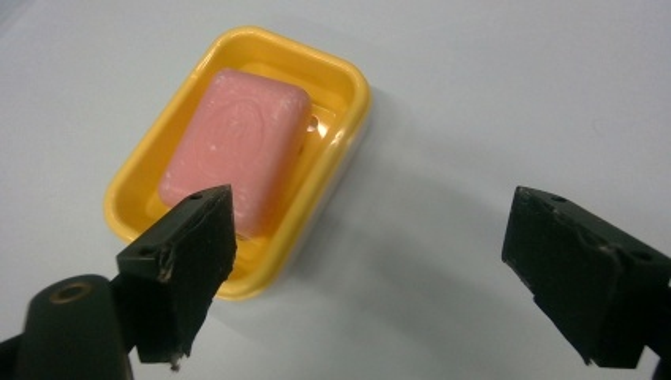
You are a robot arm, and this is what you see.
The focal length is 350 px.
Can you measure the point at (114, 110) to the pink soap bar at pixel (235, 149)? roughly 0.120 metres
Does the point at (600, 30) lie farther from the camera than the point at (352, 339)? Answer yes or no. yes
distance from camera to the point at (114, 110)? roughly 0.220 metres
What's the length of the vector from the point at (625, 111) to the yellow dish at pixel (348, 111)? roughly 0.163 metres
farther from camera: the pink soap bar at pixel (235, 149) or the point at (298, 160)? the point at (298, 160)
At what distance from the camera does the yellow dish at pixel (348, 111) appear? roughly 0.167 metres
Could you estimate how far the point at (546, 32) is from the camera? roughly 0.217 metres
What's the distance from my viewpoint to the point at (580, 34)? roughly 0.215 metres
